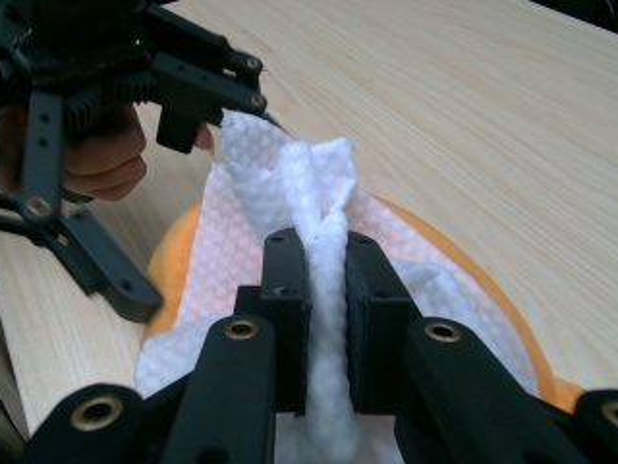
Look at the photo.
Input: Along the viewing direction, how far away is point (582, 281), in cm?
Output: 25.2
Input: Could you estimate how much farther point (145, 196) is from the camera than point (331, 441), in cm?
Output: 20.9
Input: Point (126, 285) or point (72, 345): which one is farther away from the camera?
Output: point (72, 345)
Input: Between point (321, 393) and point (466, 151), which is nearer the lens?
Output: point (321, 393)
